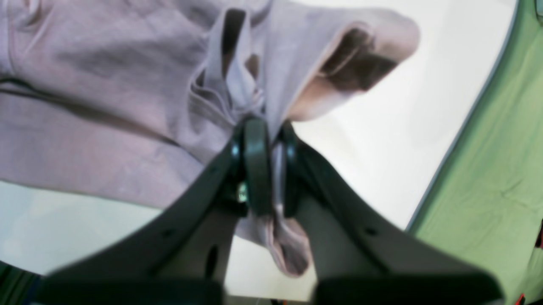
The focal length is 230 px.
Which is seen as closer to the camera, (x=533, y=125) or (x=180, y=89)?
(x=180, y=89)

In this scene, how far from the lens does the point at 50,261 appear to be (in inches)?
6.38

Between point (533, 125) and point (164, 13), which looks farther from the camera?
point (533, 125)

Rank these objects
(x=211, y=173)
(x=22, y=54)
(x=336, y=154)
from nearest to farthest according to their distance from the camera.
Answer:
1. (x=211, y=173)
2. (x=22, y=54)
3. (x=336, y=154)

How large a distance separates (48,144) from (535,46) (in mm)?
448

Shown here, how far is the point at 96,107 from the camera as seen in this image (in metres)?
0.14

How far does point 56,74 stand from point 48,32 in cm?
2.2

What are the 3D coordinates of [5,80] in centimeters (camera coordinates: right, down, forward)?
(-14.7, -4.0, 12.5)

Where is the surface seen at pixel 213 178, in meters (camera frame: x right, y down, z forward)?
(-0.020, 0.009, 0.080)

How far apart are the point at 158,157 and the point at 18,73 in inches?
3.27

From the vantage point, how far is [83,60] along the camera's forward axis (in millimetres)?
129

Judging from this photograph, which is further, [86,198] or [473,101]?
[473,101]

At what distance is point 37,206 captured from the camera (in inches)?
5.93

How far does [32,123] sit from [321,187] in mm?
170

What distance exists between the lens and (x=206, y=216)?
0.07 metres

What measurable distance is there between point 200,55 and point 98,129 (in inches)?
3.14

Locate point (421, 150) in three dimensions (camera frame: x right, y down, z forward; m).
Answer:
(0.157, -0.003, 0.244)

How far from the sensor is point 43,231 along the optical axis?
0.16m

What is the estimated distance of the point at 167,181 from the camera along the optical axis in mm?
162

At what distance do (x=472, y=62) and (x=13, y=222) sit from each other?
0.40 m

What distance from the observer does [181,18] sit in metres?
0.14

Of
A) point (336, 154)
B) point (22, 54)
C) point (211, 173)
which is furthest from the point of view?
point (336, 154)

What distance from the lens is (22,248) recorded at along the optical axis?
15.5cm
